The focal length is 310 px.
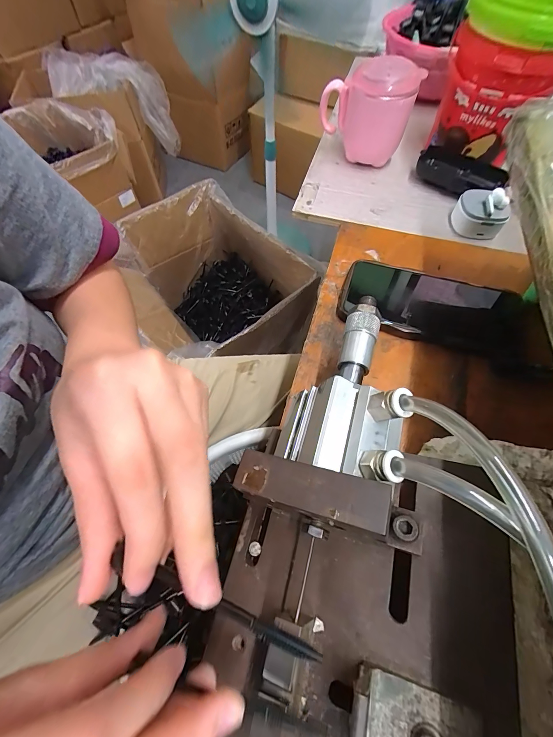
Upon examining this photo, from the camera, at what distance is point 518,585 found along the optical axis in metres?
0.16

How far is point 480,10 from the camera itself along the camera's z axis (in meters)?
0.31

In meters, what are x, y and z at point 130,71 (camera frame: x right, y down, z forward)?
(-0.594, -1.204, 1.247)

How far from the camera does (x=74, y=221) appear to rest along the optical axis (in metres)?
0.23

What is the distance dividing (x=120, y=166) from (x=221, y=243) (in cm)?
45.5

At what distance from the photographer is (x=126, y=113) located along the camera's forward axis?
1.26m

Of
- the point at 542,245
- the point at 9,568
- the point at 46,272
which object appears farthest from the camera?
the point at 9,568

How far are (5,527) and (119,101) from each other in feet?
5.39

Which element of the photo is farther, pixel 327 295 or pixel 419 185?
pixel 419 185

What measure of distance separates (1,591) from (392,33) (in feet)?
2.77

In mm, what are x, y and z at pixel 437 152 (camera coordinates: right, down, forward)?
(216, -290, 412)

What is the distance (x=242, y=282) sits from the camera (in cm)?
96.5

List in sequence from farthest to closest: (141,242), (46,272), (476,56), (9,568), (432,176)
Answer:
1. (141,242)
2. (432,176)
3. (476,56)
4. (9,568)
5. (46,272)

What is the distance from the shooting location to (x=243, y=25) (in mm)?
707

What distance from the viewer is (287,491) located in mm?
138

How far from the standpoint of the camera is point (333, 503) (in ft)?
0.43

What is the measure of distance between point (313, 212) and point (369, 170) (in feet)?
0.40

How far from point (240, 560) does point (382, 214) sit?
0.40 m

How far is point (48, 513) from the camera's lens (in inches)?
10.97

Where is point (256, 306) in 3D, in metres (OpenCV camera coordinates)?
(-0.063, -0.191, 0.948)

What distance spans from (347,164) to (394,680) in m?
0.52

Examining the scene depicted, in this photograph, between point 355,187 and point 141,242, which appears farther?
point 141,242
